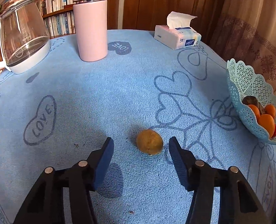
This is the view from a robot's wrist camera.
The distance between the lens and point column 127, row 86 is 18.5 cm.
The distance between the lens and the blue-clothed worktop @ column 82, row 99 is 16.3 cm.
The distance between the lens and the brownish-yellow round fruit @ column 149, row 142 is 11.7 cm.
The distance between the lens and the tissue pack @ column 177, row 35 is 25.8 cm.
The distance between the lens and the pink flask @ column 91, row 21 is 16.0 cm.
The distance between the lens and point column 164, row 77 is 20.6 cm.
